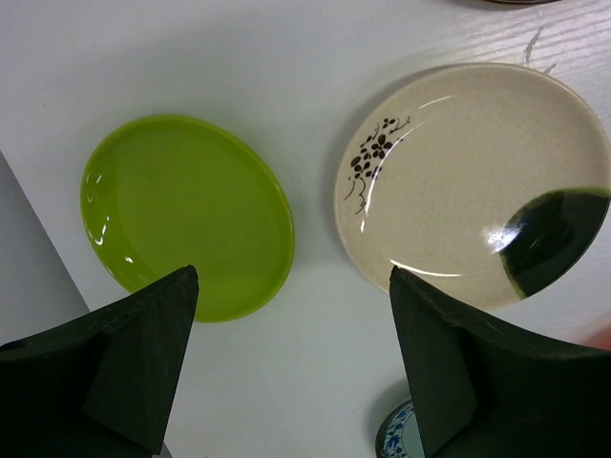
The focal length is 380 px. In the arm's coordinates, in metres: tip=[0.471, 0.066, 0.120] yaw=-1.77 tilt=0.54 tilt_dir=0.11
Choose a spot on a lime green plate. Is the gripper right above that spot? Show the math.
Lime green plate: pixel (186, 224)
Going straight down, the gripper lands at: (326, 203)
Error right in the image ≈ -0.096 m
Error up in the image ≈ -0.017 m
Image right, in the arm's axes = (cos(yaw), sin(yaw)) = (cos(-1.77), sin(-1.77)) = (-0.198, -0.980)
Image up, in the arm's axes = (-sin(yaw), cos(yaw)) = (0.980, -0.198)
Move = error right × image right + error up × image up = -0.096 × (-0.198, -0.980) + (-0.017) × (0.980, -0.198) = (0.002, 0.097) m
Goal = tip + move = (0.471, 0.066) + (0.002, 0.097) = (0.473, 0.163) m
Length of the move = √(0.002² + 0.097²) = 0.097 m
Lined up (within 0.02 m)? 0.097 ≥ 0.02, so no
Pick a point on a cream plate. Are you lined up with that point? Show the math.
Cream plate: pixel (478, 181)
Going straight down, the gripper lands at: (326, 203)
Error right in the image ≈ 0.092 m
Error up in the image ≈ 0.019 m
Image right, in the arm's axes = (cos(yaw), sin(yaw)) = (cos(-1.77), sin(-1.77)) = (-0.198, -0.980)
Image up, in the arm's axes = (-sin(yaw), cos(yaw)) = (0.980, -0.198)
Move = error right × image right + error up × image up = 0.092 × (-0.198, -0.980) + 0.019 × (0.980, -0.198) = (0.000, -0.094) m
Goal = tip + move = (0.471, 0.066) + (0.000, -0.094) = (0.471, -0.028) m
Length of the move = √(0.000² + (-0.094)²) = 0.094 m
Lined up (within 0.02 m)? 0.094 ≥ 0.02, so no
